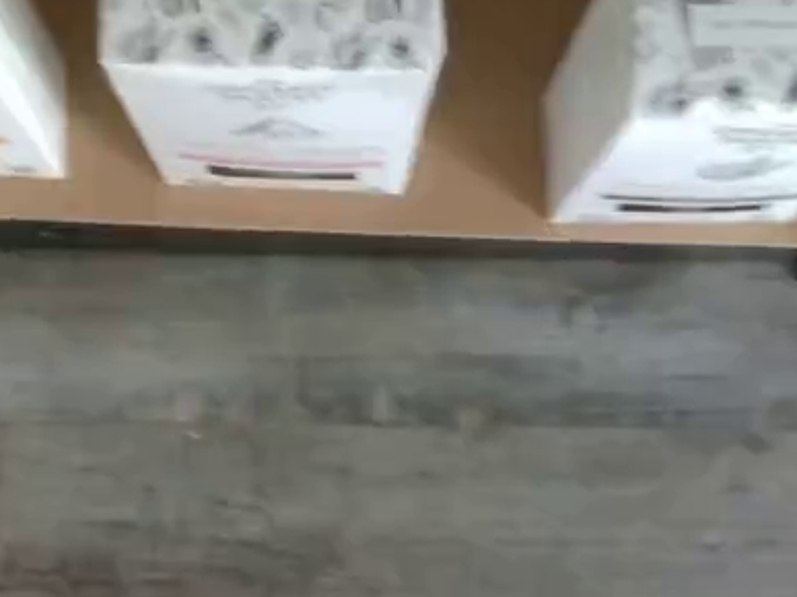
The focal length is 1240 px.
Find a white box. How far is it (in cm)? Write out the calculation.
Pixel: (272, 58)
Endpoints: (104, 61), (441, 61)
Size in the image = 441 - 104 = 337 px
Physical size ≈ 12.0 cm
Distance = focal length * physical size / size in the image = 1240 * 12.0 / 337 = 44.2 cm
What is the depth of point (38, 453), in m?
0.683
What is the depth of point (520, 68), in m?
0.632
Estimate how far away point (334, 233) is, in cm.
63.1
